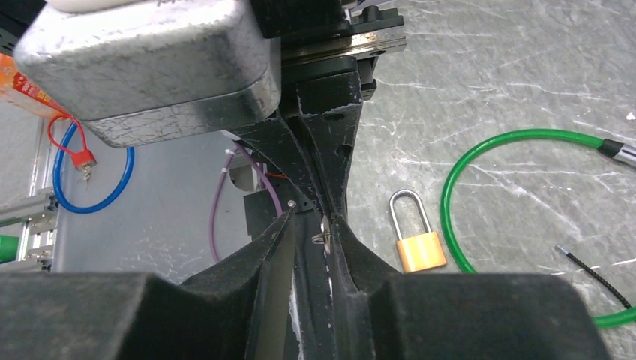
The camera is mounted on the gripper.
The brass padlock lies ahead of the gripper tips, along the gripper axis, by 0.122 m.
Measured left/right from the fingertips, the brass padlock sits 0.133 m to the right.
